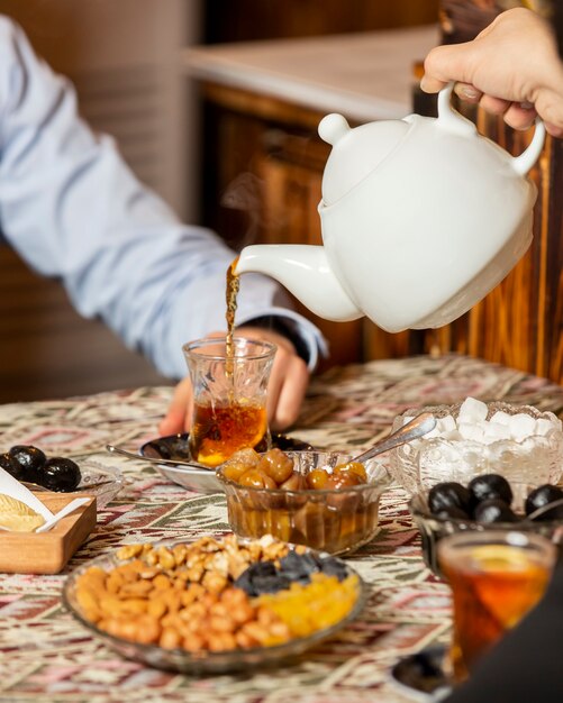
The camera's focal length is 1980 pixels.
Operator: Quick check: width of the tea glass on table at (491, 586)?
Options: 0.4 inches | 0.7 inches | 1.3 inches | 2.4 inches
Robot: 2.4 inches
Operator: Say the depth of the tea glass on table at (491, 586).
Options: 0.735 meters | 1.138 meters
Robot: 1.138 meters
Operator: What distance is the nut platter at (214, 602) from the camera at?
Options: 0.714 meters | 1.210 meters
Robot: 1.210 meters
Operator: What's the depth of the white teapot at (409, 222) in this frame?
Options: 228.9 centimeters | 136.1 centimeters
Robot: 136.1 centimeters
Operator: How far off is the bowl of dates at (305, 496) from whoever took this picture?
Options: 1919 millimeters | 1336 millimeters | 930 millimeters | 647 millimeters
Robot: 1336 millimeters
